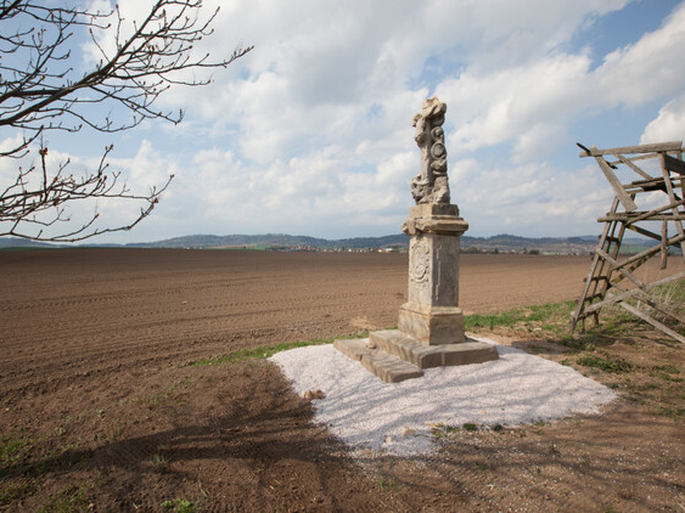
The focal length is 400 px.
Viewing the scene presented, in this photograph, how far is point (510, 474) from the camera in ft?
11.9

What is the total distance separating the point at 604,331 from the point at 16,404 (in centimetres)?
1142

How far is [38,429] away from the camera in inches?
184

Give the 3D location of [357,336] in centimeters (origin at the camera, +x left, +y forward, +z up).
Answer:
(-33, 917, -184)

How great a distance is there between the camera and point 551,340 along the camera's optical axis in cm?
849

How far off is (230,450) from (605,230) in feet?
28.2

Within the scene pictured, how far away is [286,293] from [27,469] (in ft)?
44.3

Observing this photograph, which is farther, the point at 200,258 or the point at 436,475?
the point at 200,258

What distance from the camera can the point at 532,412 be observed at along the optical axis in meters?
4.89

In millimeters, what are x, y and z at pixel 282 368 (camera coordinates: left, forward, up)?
(967, 6375, -1818)

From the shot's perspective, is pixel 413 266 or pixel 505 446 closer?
pixel 505 446

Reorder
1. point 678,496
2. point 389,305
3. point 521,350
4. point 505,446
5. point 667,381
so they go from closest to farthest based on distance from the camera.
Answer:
1. point 678,496
2. point 505,446
3. point 667,381
4. point 521,350
5. point 389,305

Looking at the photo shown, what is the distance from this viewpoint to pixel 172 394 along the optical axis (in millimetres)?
5462

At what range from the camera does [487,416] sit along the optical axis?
476 cm

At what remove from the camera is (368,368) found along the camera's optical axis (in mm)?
6129

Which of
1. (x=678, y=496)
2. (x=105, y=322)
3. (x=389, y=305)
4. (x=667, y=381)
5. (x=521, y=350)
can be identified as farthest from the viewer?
(x=389, y=305)

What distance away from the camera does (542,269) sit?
113 ft

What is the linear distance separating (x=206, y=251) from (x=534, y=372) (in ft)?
131

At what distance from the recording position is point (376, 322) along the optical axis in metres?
11.8

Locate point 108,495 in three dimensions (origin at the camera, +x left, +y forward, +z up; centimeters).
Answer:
(198, 330, -203)

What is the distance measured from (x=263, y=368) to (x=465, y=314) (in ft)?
27.9

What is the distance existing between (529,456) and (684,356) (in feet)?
18.7
